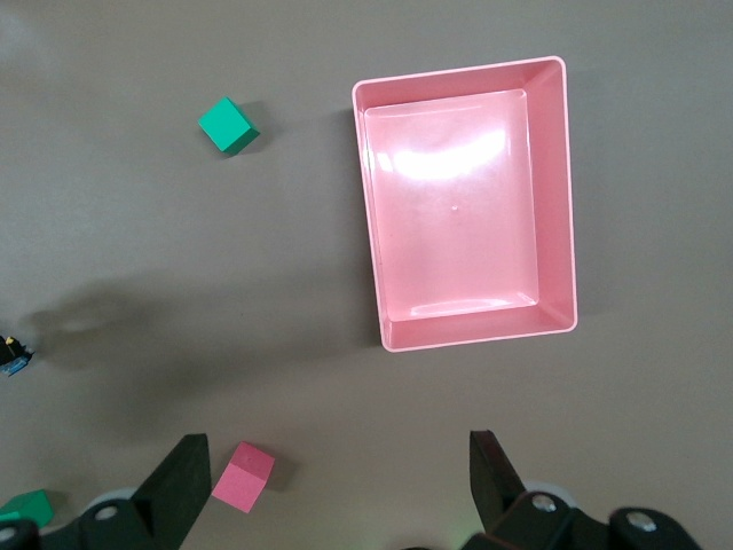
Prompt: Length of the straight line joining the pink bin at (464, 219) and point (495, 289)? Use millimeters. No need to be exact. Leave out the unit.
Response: 111

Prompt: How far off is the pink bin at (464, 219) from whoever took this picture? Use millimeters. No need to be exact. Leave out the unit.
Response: 620

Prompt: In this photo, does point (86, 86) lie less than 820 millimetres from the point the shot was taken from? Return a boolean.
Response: true

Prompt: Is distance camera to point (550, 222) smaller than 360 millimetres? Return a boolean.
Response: false

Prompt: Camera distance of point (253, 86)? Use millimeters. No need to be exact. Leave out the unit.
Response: 592

